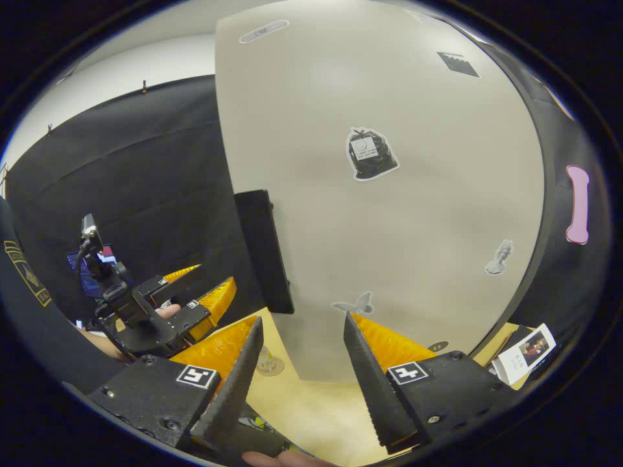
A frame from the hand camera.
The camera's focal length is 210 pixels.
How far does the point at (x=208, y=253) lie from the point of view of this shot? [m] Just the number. 0.810
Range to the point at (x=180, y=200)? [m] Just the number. 0.709
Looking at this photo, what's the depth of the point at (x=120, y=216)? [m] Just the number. 0.536
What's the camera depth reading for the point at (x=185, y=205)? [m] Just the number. 0.727
